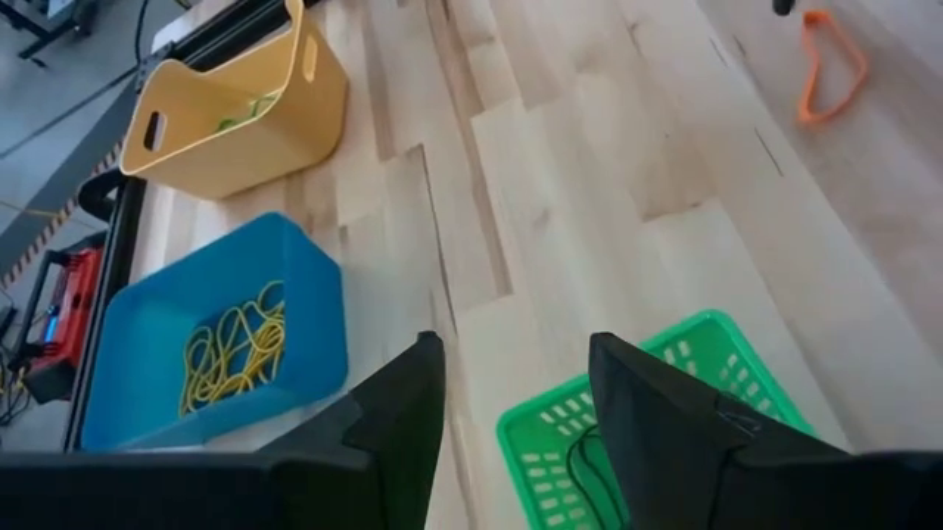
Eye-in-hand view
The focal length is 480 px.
Q1. Does the hand show up to the left of the blue basket at pixel column 267, row 252 in the frame? (Y/N)
A1. N.

Q2. is the green basket at pixel column 702, row 345 right of your jaws? (Y/N)
A2. Y.

Q3. Determine whether the gripper lies to the right or left of the yellow basket at pixel column 208, row 159 in image coordinates.
A3. Right.

Q4. With respect to the camera, is the yellow basket at pixel column 208, row 159 moved farther or closer when it's brought to the green basket at pixel column 702, row 345?
A4. Closer.

Q5. To get to the green basket at pixel column 702, row 345, which way along the depth axis does the blue basket at pixel column 267, row 252 move, closer to the camera or farther from it?
A5. Closer.

Q6. In this photo, would you say the green basket at pixel column 702, row 345 is down or up from the yellow basket at pixel column 208, row 159?
A6. Down.

Q7. To drag the yellow basket at pixel column 208, row 159 across to the blue basket at pixel column 267, row 252, does it go up or down in the image?
A7. Down.

